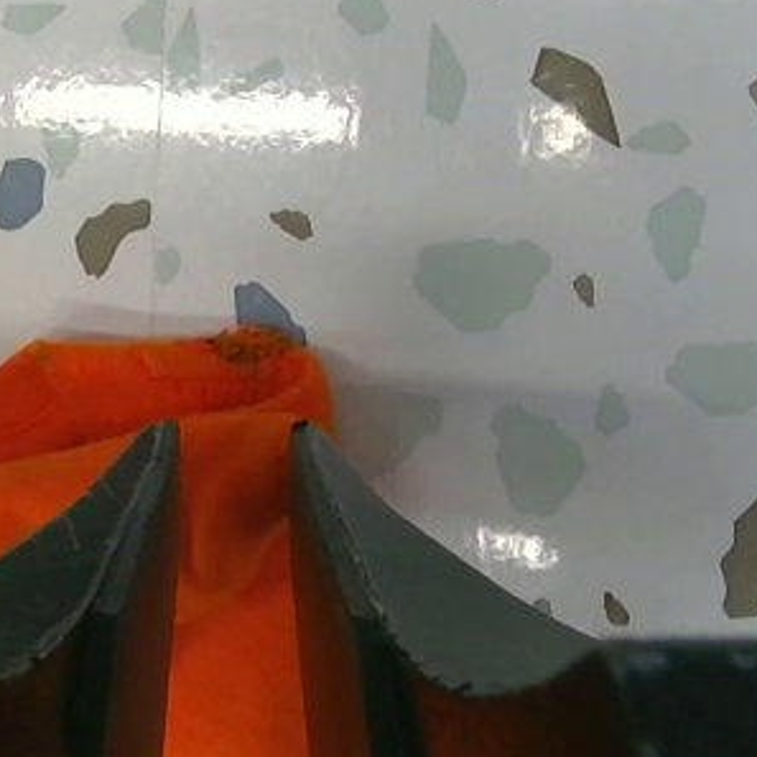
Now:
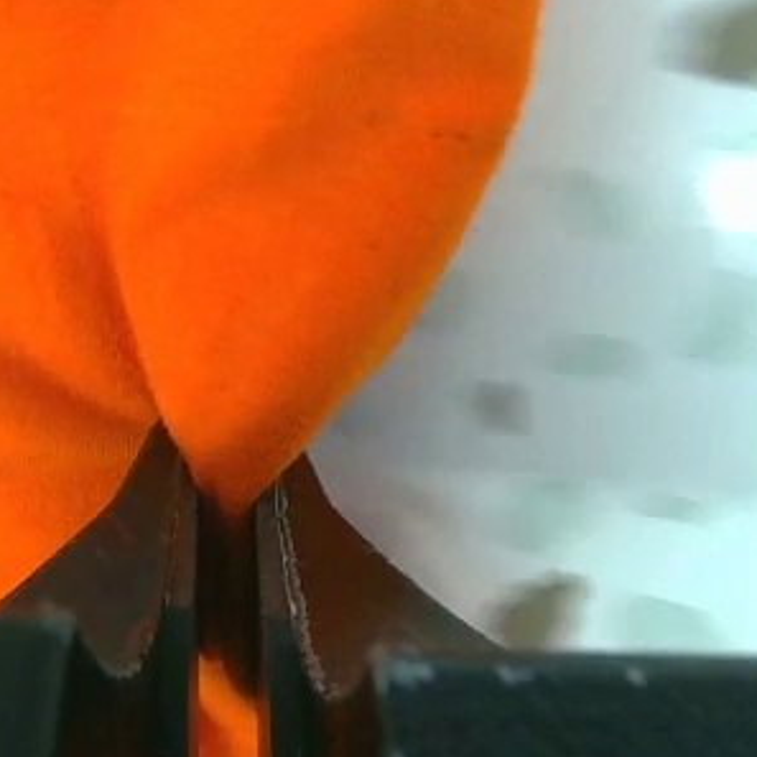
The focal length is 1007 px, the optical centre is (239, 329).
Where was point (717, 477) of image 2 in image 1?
out of view
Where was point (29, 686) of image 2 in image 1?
on the gripper
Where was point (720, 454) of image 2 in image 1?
out of view
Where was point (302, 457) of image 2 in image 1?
on the gripper
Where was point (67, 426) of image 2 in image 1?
out of view
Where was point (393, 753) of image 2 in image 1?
on the gripper
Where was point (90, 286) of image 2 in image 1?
out of view
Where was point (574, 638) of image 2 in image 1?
on the gripper
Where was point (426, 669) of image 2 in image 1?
on the gripper
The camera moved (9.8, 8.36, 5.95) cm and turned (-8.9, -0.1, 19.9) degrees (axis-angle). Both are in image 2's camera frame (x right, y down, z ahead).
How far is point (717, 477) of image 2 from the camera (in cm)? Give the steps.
Match in image 1: out of view, so can't triangulate
Estimated depth ~ 13.8 cm
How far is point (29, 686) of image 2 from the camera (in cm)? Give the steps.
Match in image 1: it moves with the camera, so can't triangulate
Estimated depth ~ 3.5 cm
